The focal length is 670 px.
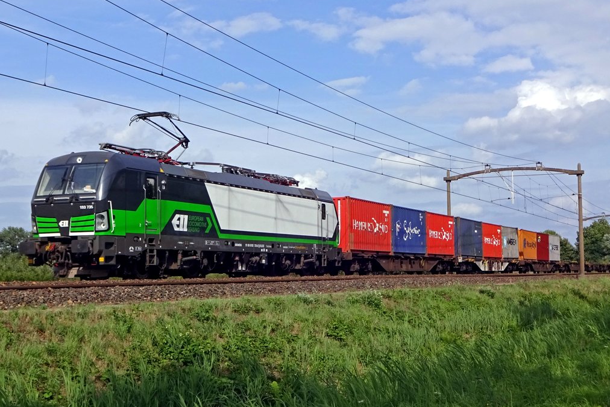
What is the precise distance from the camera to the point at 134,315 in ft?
40.4

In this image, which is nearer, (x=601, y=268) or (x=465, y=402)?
(x=465, y=402)

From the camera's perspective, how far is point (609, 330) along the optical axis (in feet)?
42.0

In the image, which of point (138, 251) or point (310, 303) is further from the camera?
point (138, 251)

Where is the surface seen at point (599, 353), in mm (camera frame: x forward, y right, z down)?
(10242, 4552, 2312)

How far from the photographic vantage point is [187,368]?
10.2 m

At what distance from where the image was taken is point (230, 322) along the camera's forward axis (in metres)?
13.0

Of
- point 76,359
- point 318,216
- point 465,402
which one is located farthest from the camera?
point 318,216

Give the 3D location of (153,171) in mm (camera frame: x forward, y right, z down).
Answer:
(20434, -4582, -965)

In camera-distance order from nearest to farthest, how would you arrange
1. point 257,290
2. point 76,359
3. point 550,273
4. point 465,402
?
1. point 465,402
2. point 76,359
3. point 257,290
4. point 550,273

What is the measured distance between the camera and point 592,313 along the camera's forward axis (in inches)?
615

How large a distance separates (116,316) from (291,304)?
472cm

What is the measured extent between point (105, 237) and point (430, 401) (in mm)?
12850

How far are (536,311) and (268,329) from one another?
804 centimetres

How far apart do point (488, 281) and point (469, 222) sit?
1296cm

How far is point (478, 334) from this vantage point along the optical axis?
15186 millimetres

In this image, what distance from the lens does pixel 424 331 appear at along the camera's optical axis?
14.6 meters

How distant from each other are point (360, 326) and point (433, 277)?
1436cm

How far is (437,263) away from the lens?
39531 millimetres

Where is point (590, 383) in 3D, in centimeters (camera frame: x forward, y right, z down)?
(813, 350, 220)

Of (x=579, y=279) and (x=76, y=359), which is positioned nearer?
(x=76, y=359)

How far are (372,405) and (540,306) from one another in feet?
39.6

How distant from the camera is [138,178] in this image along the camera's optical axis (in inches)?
778
